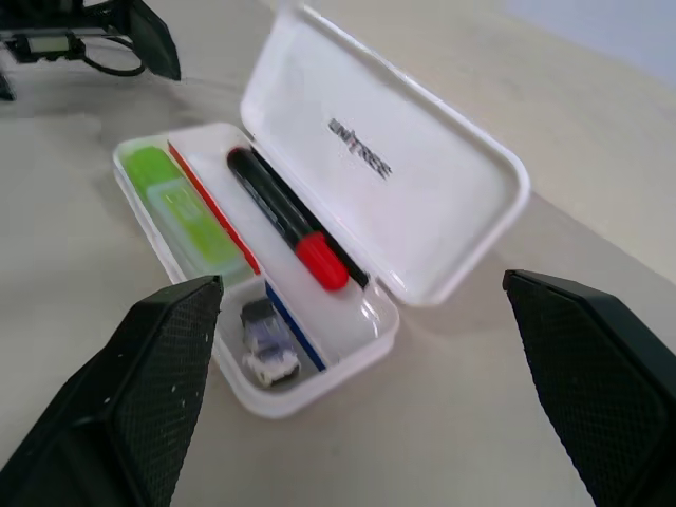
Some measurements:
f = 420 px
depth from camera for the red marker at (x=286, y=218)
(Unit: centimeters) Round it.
24 cm.
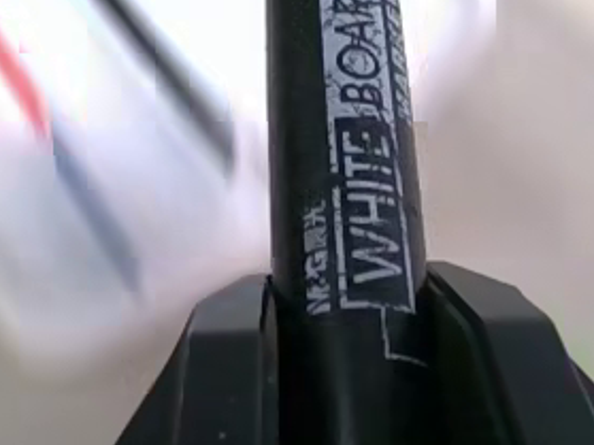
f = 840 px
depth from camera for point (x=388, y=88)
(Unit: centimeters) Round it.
10 cm.
